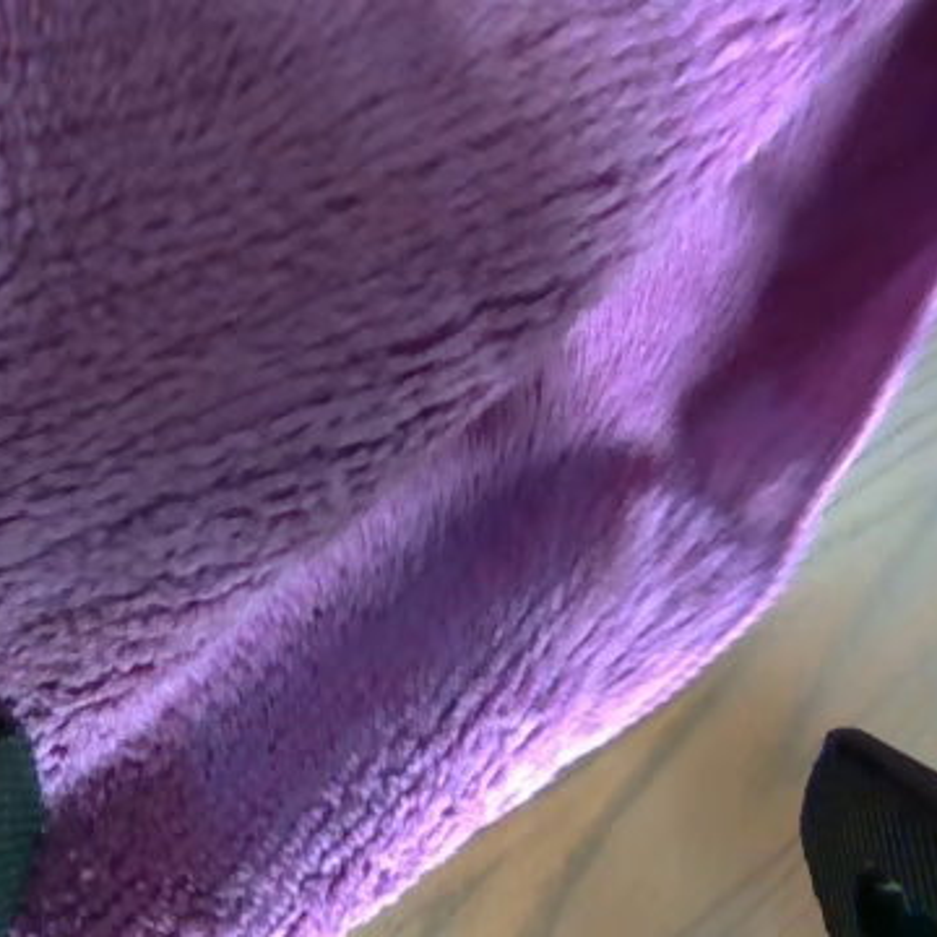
If you want to line up with the purple cloth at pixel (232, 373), is it a left or a right move? Tell me briefly.
Left, judging by the image.
In the wrist camera, up or down from the end effector centerline, how far is the purple cloth? Round it. Tell me briefly.
4 cm up relative to the gripper axis.
What's the approach-axis offset to the purple cloth from the fingertips? Round it. Tell me briefly.
Approximately 3 cm.
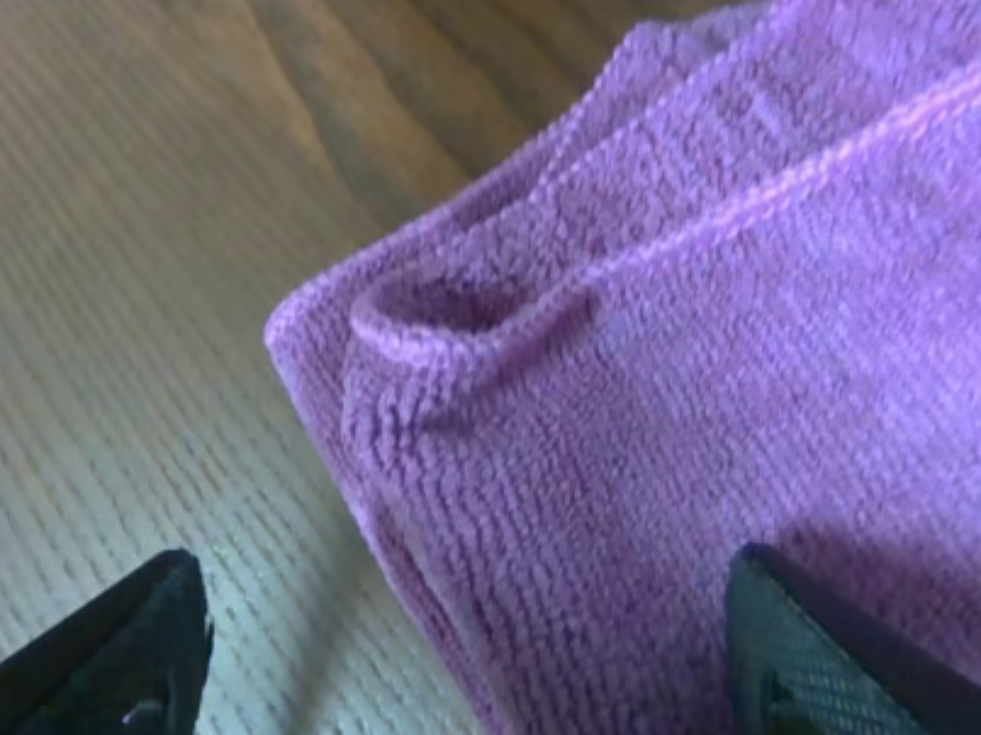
If you want to line up with the purple cloth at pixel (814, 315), is it a left or a right move? Tell me briefly.
Right, judging by the image.
What's the approach-axis offset to the purple cloth from the fingertips? Round it. Tell me briefly.
Approximately 3 cm.
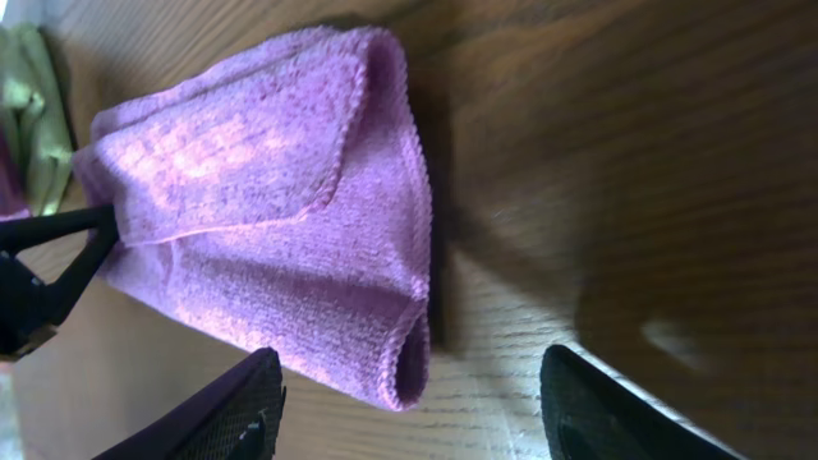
If you want to line up with the cloth at pixel (257, 166), is it a left or a right move? Tell me briefly.
Left, judging by the image.
What's the approach-axis offset to the cloth at pixel (257, 166) from the fingertips? Round it. Tell me briefly.
Approximately 8 cm.
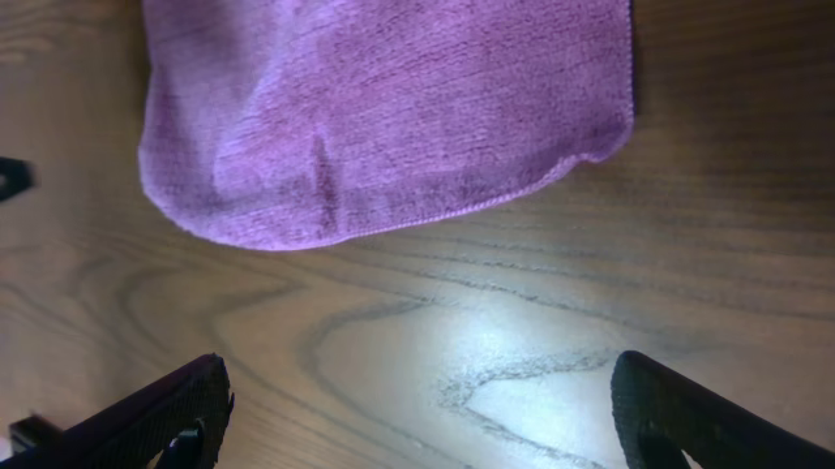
If you want to line up with the purple cloth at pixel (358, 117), is it a left or a right move? Tell me briefly.
Left, judging by the image.
What's the approach-axis offset to the purple cloth from the fingertips? Round it. Tell me briefly.
Approximately 14 cm.
